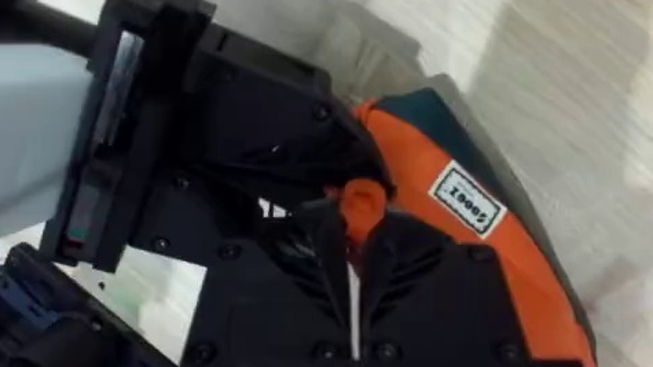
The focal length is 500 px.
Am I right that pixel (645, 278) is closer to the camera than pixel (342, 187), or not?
no
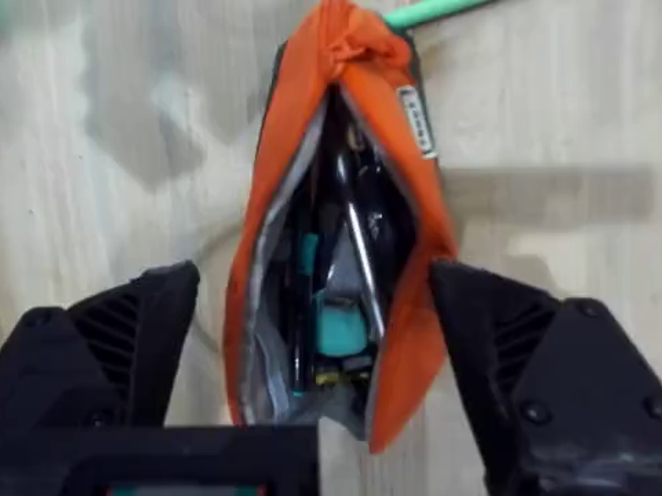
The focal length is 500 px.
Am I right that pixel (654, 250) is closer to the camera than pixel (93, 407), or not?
no
